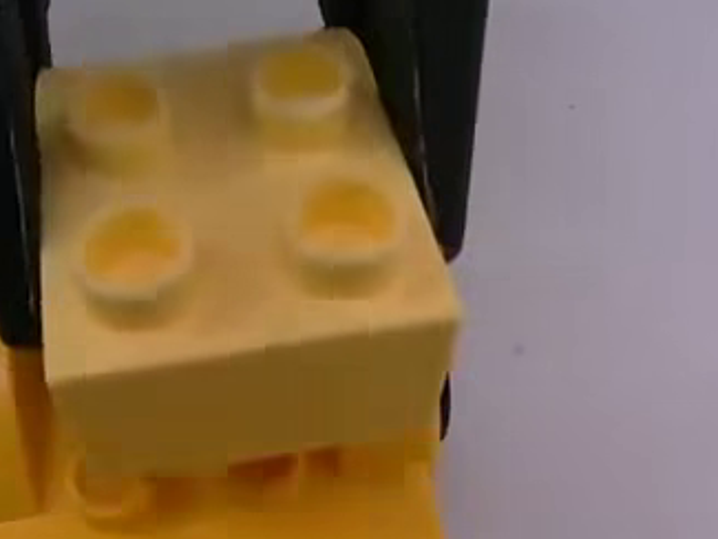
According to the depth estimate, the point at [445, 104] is 8 cm from the camera.
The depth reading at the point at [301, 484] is 9 cm.
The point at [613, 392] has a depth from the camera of 13 cm.
